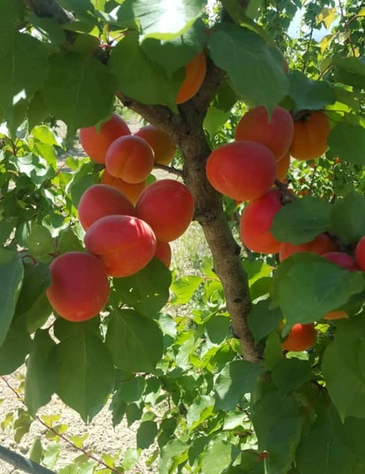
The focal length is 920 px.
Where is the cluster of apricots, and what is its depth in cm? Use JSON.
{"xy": [120, 218], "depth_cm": 69.3}
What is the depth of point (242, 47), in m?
0.63
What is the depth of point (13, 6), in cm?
64.9
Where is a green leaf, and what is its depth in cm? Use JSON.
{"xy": [84, 373], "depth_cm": 70.3}
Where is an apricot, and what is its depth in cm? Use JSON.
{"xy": [121, 243], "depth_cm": 67.4}
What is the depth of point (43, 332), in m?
0.72
